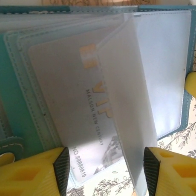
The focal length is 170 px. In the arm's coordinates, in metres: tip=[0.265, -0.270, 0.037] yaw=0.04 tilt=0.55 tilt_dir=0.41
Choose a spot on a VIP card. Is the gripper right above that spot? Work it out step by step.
VIP card: at (72, 119)
Spot straight below the gripper: (94, 141)
Gap right in the picture ≈ -0.013 m
Gap up in the picture ≈ 0.019 m
Picture right, in the arm's axes = (cos(yaw), sin(yaw)) = (cos(0.04), sin(0.04)) = (0.999, 0.040)
Picture up, in the arm's axes = (-sin(yaw), cos(yaw)) = (-0.040, 0.999)
Move = gap right * picture right + gap up * picture up = -0.013 * (0.999, 0.040) + 0.019 * (-0.040, 0.999) = (-0.014, 0.018) m
Target = tip + move = (0.265, -0.270) + (-0.014, 0.018) = (0.251, -0.252) m
Distance to move = sqrt((-0.014)^2 + 0.018^2) = 0.023 m
Lined up (within 0.02 m)? 0.023 >= 0.02, so no
